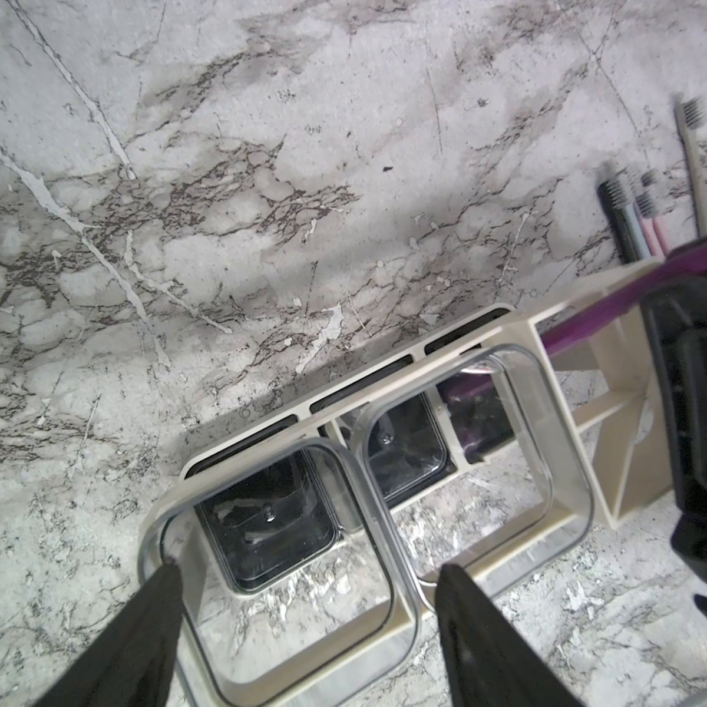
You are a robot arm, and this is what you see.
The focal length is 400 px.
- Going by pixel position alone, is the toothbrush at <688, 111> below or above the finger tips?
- Above
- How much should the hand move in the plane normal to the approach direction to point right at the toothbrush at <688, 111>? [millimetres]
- 285 millimetres to the right / 111 millimetres up
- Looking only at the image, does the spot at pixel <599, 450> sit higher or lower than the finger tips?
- Higher
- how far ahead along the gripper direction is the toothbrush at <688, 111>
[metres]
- About 0.276 metres
